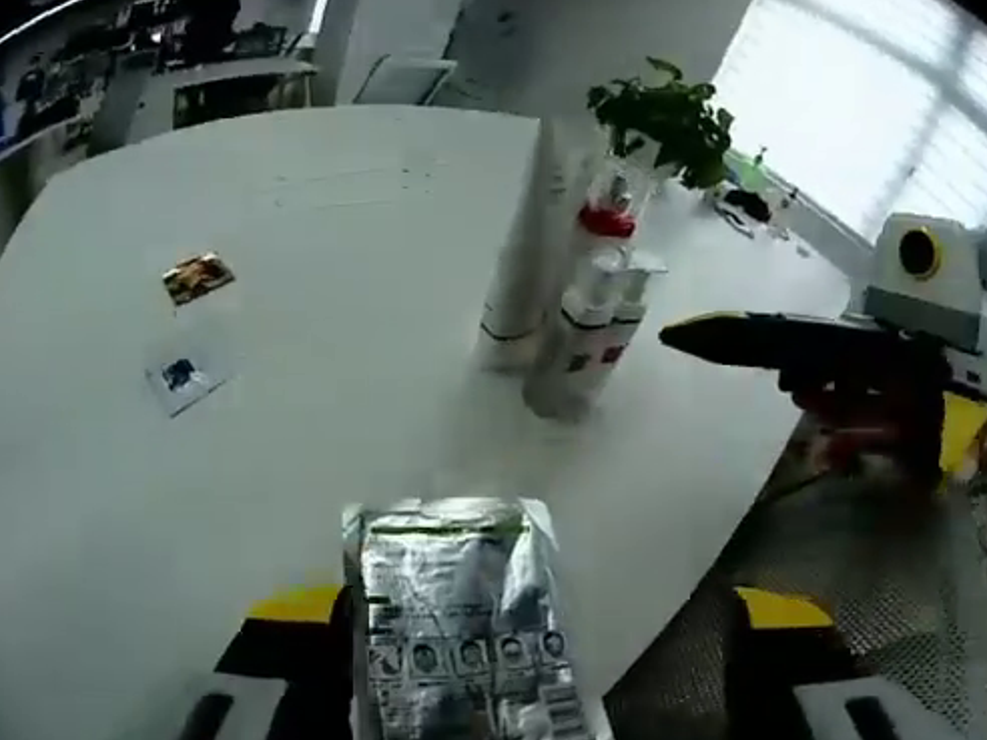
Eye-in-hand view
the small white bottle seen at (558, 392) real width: 3.4 centimetres.
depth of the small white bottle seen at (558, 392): 28.7 centimetres.
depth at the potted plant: 76.4 centimetres.
